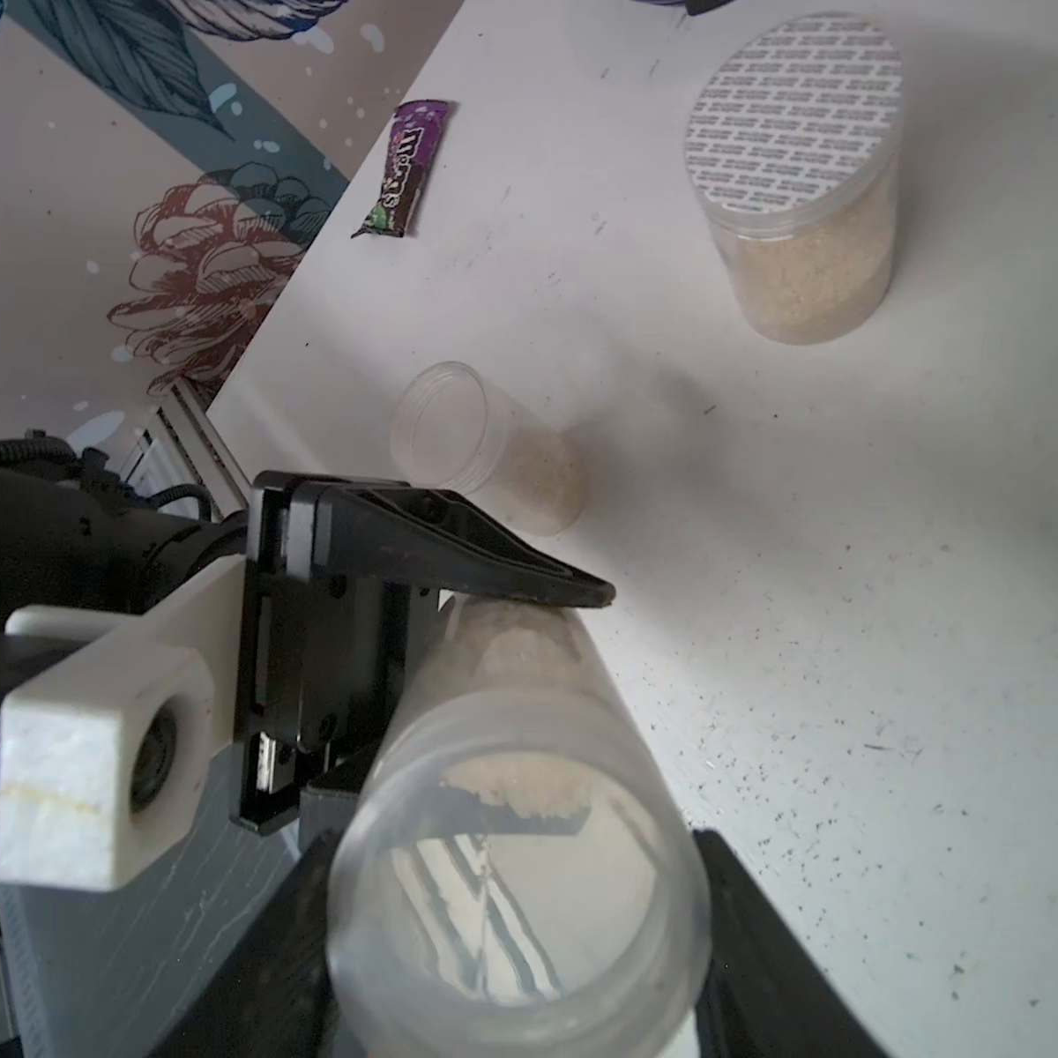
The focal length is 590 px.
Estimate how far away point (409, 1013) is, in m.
0.08
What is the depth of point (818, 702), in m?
0.30
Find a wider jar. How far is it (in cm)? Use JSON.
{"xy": [796, 112], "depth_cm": 24.1}
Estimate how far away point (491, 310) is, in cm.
46.0
